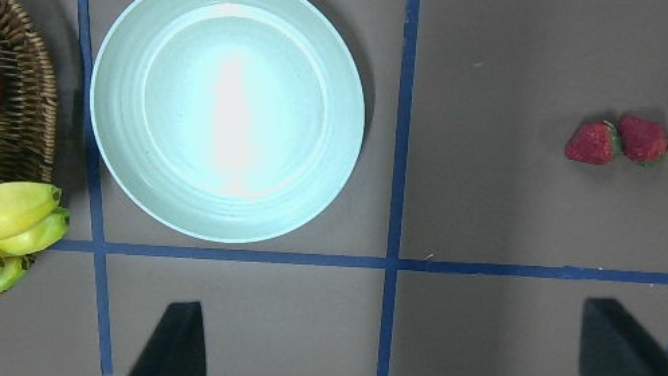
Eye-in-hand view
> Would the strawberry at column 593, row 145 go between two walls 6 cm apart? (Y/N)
Y
